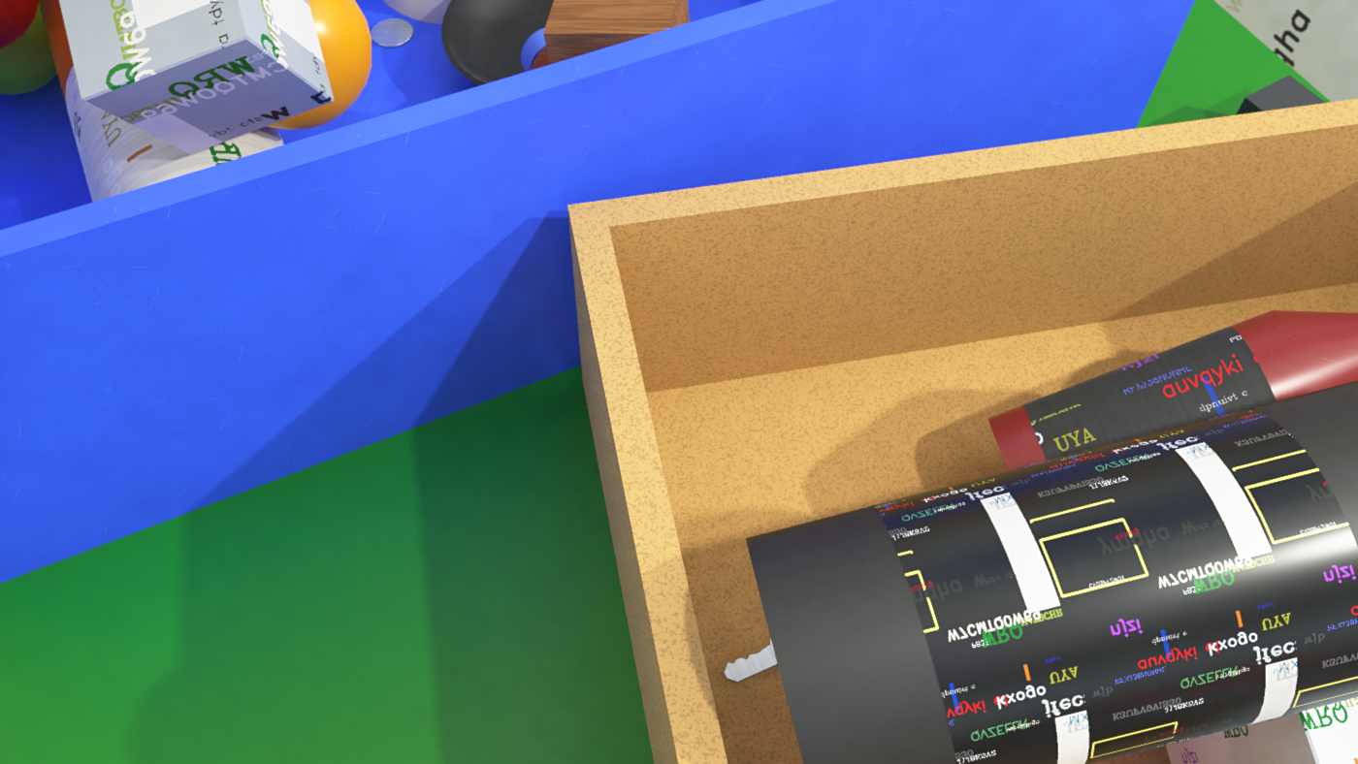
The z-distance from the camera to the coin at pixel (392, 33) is 67.0 centimeters.
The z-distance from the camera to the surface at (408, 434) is 52.6 centimeters.
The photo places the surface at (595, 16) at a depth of 49.2 centimeters.
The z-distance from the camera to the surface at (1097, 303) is 55.1 centimeters.
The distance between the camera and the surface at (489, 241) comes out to 45.5 centimeters.
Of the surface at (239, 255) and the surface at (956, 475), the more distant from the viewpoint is the surface at (956, 475).
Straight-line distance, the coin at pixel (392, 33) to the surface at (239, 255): 30.9 centimeters.
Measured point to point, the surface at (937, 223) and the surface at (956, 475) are 11.4 centimeters apart.
